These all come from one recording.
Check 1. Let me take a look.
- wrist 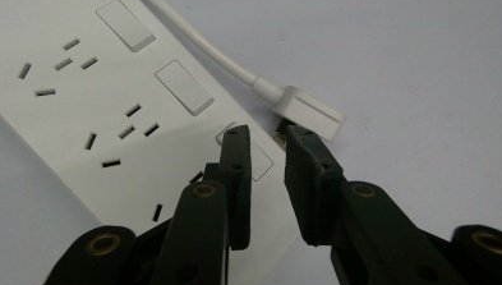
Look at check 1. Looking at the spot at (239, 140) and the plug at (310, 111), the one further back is the plug at (310, 111).
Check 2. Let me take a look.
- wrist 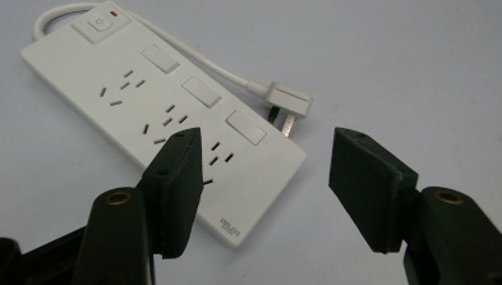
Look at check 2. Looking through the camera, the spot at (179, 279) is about 18 centimetres away.
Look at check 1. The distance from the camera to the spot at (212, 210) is 7 centimetres.
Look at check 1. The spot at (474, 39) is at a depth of 24 centimetres.
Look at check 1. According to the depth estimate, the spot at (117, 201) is 12 centimetres from the camera.
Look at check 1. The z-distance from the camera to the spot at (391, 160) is 19 centimetres.
